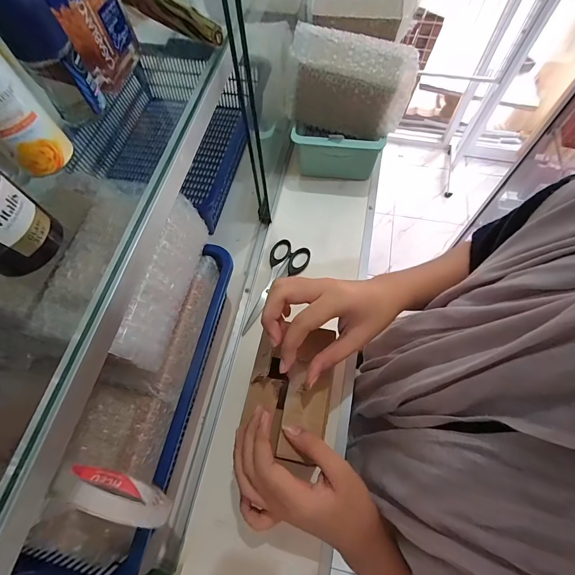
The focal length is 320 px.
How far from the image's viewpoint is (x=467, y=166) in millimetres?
1903

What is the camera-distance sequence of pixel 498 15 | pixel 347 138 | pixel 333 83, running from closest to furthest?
pixel 333 83 < pixel 347 138 < pixel 498 15

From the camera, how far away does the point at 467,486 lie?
226mm

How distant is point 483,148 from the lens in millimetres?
1914

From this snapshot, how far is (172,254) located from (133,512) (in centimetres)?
20.5

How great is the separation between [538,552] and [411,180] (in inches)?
76.23

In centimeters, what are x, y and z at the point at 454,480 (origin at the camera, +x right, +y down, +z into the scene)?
(12.2, 14.1, 23.5)

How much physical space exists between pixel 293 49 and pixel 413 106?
247.1 centimetres

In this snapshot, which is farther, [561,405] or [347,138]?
[347,138]

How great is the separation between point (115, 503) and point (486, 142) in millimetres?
2376

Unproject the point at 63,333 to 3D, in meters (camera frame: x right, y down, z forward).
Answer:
(-0.180, 0.037, 0.259)

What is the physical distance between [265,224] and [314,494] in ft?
1.22

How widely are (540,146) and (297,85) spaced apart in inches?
34.54

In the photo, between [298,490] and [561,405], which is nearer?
[561,405]

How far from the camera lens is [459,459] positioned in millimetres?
237

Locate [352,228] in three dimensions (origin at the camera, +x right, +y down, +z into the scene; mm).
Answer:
(101, -91, 499)

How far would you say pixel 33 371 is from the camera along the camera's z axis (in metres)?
0.31

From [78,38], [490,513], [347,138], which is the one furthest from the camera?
[347,138]

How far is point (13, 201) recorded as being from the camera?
0.569ft

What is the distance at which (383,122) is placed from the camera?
1.478 ft

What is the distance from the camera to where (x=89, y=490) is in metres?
0.21

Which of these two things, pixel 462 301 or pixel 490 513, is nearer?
pixel 490 513

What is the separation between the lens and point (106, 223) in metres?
0.30
